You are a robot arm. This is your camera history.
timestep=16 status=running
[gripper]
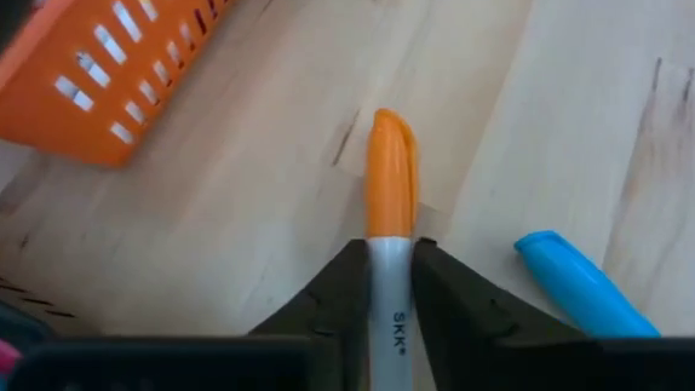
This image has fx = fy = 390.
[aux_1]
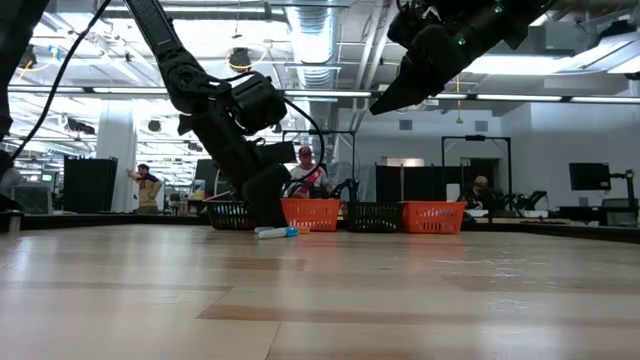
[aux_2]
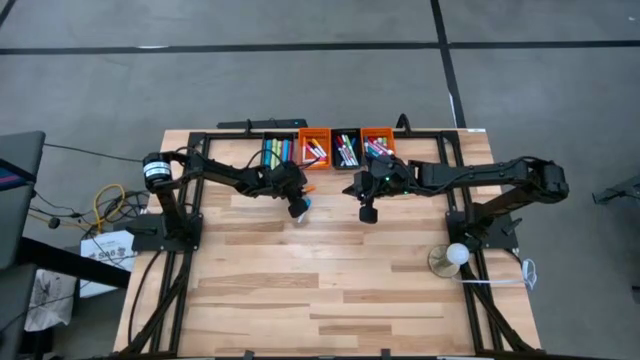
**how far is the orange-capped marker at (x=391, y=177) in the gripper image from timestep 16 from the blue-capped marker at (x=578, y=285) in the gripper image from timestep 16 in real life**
0.055m

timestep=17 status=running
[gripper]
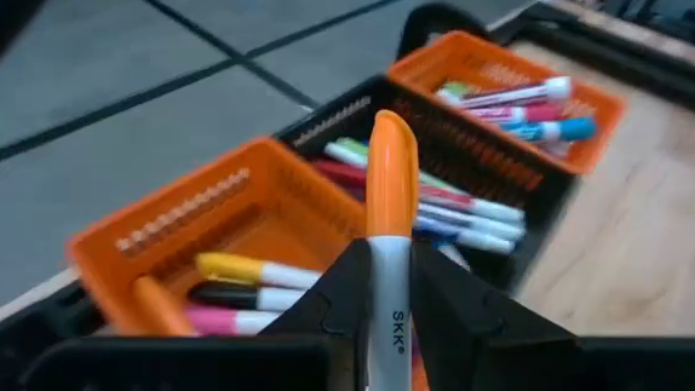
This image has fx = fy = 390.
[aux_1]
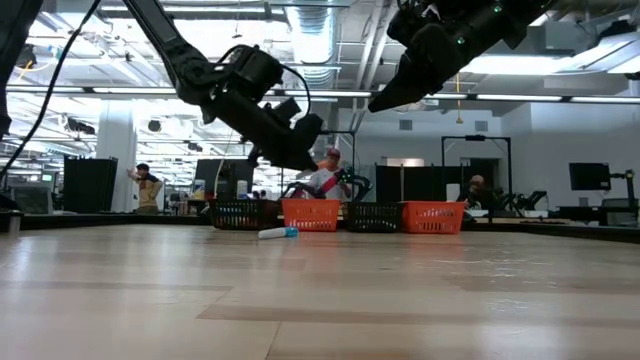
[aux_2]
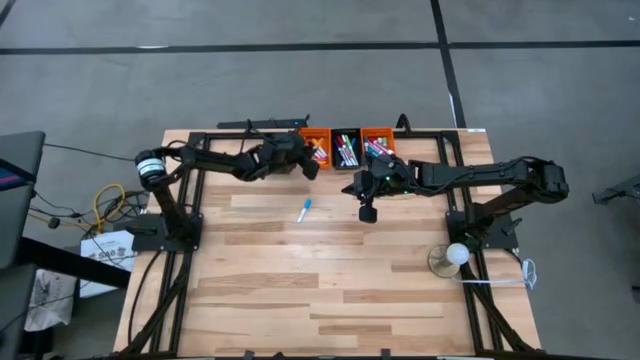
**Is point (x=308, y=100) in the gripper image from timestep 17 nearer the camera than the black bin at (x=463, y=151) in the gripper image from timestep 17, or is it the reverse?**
the black bin at (x=463, y=151) in the gripper image from timestep 17

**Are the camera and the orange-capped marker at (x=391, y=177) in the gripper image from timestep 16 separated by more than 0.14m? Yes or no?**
no

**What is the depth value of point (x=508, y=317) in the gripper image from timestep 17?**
0.064m

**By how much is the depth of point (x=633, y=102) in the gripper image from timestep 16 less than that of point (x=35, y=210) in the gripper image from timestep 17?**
1.140m

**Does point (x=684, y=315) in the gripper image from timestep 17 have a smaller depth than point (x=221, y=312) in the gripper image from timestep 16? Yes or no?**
no

